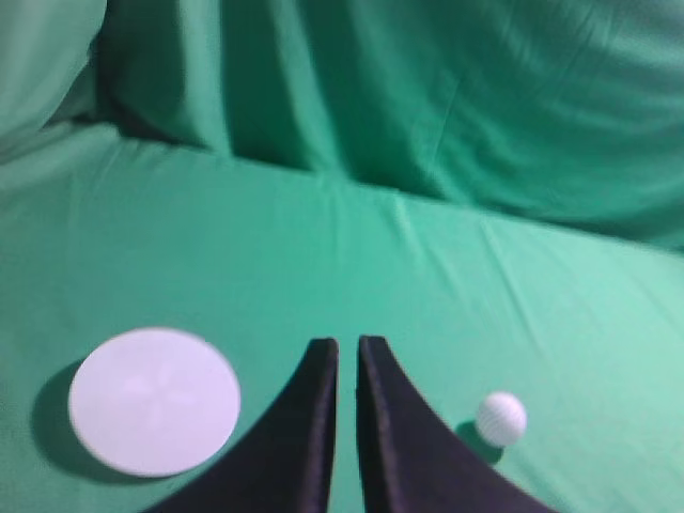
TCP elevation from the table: 25 cm
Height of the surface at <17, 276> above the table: 0 cm
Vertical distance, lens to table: 34 cm
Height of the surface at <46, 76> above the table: 10 cm
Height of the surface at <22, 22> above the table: 16 cm
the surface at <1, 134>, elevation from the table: 4 cm
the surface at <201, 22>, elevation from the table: 17 cm
